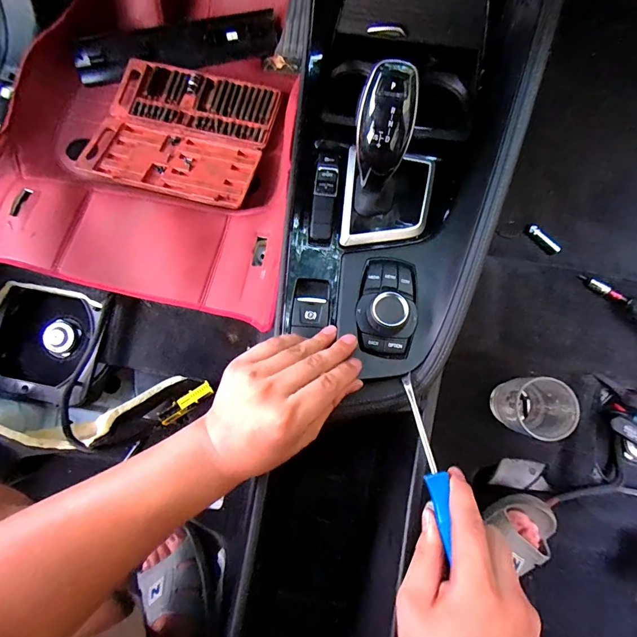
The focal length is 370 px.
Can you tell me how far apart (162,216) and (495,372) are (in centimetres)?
63.0

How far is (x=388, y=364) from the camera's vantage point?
0.350 m

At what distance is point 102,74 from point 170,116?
193 millimetres

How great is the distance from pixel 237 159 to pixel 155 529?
24.40 inches

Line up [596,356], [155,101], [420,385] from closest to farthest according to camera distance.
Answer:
[420,385]
[596,356]
[155,101]

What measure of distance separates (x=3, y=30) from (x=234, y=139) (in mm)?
432

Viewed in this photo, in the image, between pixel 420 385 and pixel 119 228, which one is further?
pixel 119 228

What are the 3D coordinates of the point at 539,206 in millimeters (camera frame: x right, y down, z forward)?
(427, -218, 711)

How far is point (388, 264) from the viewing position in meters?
0.387

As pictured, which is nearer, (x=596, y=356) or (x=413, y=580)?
(x=413, y=580)

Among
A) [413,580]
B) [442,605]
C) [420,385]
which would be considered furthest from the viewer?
[420,385]

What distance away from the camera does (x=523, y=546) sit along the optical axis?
56.3cm

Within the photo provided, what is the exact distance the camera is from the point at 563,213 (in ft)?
2.323

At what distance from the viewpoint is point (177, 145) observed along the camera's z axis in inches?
27.74

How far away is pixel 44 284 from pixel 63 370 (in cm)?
16.9

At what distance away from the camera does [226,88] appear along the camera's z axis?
73.6cm

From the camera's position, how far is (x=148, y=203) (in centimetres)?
65.4

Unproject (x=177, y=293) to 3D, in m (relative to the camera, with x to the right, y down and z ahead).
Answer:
(-0.230, -0.040, 0.602)

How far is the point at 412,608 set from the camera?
10.44 inches

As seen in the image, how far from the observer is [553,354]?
1.969ft

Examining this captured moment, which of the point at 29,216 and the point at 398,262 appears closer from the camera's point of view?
the point at 398,262

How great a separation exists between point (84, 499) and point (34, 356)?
51.3 centimetres

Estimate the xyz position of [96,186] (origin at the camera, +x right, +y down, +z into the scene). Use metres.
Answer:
(-0.392, -0.233, 0.647)
